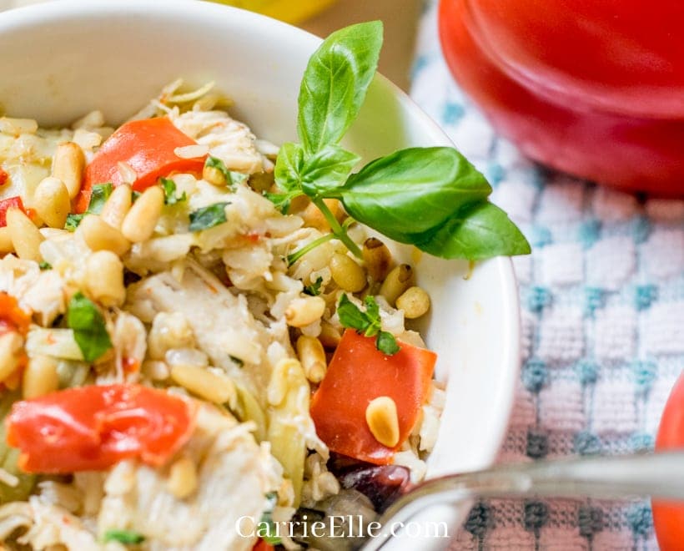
Which of these two is the bigger thing: the diced red tomato at [98, 427], the chopped green herb at [88, 327]?
diced red tomato
dist the green basil leaf at [411, 190] to the toasted pine nut at [204, 383]? Use millimeters. Leave out the unit.
57
Length of the green basil leaf at [411, 190]? Use millimeters. Leave out the unit.
31
Across, is the diced red tomato at [98, 427] bigger than 30 mm? Write 1 for yes and 0 for no.
0
The green basil leaf at [411, 190] — how wide is it in reality? Use millimeters. Leave out the unit.
17
The toasted pine nut at [204, 383], length end to end? Use millimeters. Leave out the unit.
13
